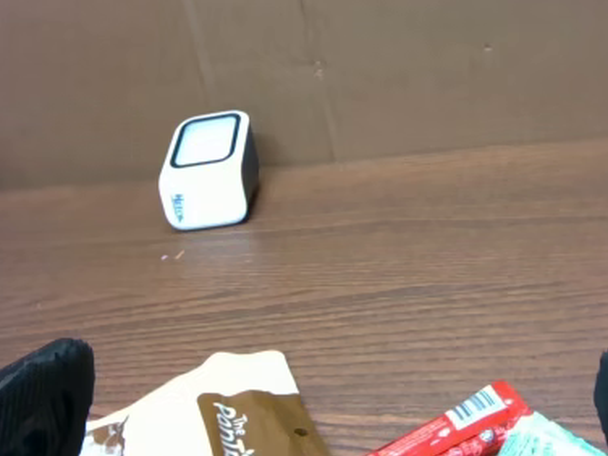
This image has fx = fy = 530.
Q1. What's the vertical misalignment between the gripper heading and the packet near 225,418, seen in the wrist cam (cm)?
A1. down 17

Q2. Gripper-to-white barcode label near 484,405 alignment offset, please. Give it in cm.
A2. right 7, down 16

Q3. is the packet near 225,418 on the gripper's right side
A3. no

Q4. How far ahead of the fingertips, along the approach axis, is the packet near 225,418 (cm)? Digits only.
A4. 13

